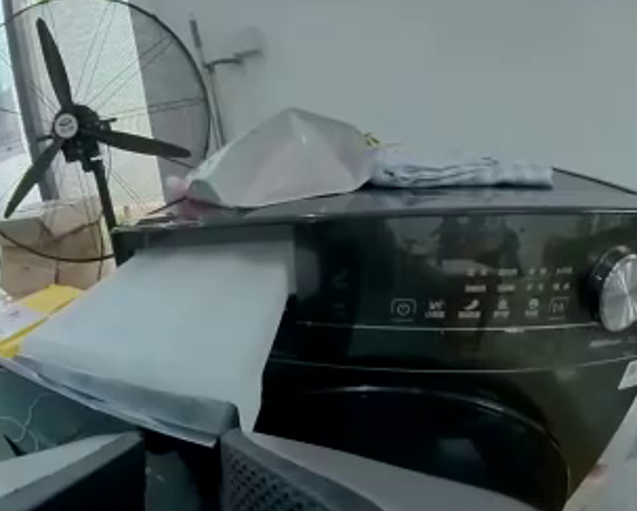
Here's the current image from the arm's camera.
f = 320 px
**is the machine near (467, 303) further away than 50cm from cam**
no

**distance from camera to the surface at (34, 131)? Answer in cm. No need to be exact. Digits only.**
116

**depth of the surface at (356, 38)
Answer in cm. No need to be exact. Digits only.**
84

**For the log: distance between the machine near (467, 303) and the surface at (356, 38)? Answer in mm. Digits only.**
849

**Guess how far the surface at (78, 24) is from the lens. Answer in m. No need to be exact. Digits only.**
0.61

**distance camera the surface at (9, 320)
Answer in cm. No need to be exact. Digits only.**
58

